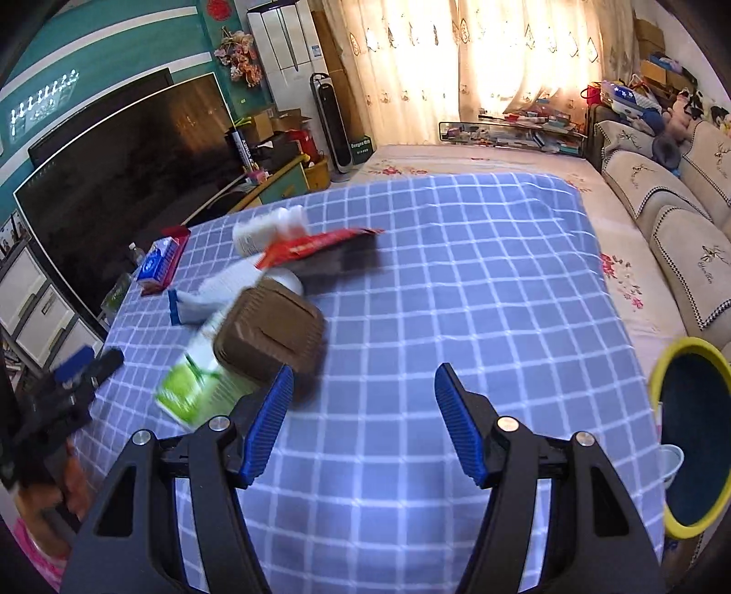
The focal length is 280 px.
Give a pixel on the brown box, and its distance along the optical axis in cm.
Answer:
(270, 334), 16.1 cm

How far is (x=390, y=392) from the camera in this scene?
17.4 cm

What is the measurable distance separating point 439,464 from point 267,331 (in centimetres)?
12.7

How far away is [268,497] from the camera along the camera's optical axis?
137 millimetres

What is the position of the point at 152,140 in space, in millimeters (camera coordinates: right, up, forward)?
(-1194, 900, 1060)

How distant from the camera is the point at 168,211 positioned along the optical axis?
1301 mm

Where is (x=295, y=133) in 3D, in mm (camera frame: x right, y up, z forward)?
(-517, 1270, 1851)

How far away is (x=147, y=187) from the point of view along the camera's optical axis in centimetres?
113.7

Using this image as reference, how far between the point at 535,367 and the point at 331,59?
9.039 ft

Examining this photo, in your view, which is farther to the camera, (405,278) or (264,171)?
(264,171)

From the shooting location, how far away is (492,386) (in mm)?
159

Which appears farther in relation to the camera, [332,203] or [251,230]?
[332,203]

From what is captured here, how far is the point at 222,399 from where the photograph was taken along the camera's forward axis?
0.149 meters

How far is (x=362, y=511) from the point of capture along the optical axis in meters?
0.124

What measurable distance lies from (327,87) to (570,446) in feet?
7.792

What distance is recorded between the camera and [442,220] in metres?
0.277

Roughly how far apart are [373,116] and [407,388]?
2.769 m

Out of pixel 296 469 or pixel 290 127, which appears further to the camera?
pixel 290 127
